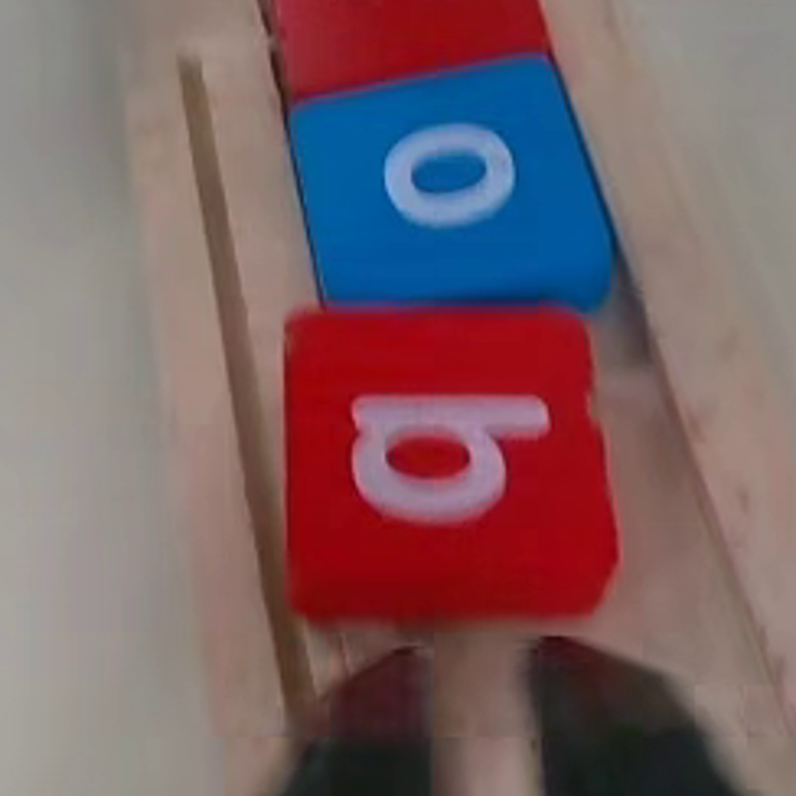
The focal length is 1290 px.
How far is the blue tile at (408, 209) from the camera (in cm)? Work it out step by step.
Real span ≈ 2.9 cm
Edges: (307, 229), (592, 175)
Apparent span = √((592 - 307)² + (229 - 175)²) = 290 px
Distance = focal length · real span / apparent span = 1290 · 2.9 / 290 = 12.9 cm
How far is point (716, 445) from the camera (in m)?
0.124
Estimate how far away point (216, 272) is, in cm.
14.0
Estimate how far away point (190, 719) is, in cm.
13.0
